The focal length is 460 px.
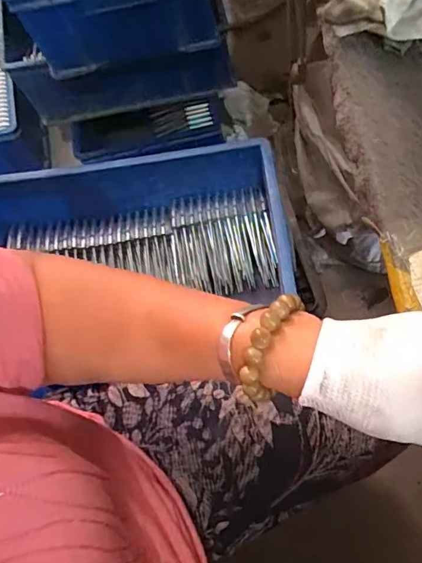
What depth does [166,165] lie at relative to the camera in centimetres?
67.2

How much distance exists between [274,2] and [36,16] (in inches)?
29.30

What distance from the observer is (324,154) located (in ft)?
2.785

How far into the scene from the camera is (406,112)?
397 millimetres

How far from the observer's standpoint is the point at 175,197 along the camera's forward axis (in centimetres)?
71.3

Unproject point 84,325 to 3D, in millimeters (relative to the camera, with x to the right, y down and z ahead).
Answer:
(-74, 31, 315)

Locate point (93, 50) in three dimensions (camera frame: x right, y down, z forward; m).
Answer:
(-0.174, -0.374, 0.887)

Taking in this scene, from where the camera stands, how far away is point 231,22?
129.0 cm

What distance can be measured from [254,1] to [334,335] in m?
1.270

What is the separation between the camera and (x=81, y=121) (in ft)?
3.491

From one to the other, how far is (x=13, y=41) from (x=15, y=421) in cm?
76.7

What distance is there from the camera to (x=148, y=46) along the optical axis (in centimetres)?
90.0

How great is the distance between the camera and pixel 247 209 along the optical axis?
0.682 metres

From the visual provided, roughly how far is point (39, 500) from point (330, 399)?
17.1 cm

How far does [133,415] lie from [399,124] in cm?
36.6

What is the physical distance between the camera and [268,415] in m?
0.403

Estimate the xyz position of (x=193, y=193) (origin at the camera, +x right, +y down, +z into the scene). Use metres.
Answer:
(-0.012, -0.120, 0.706)
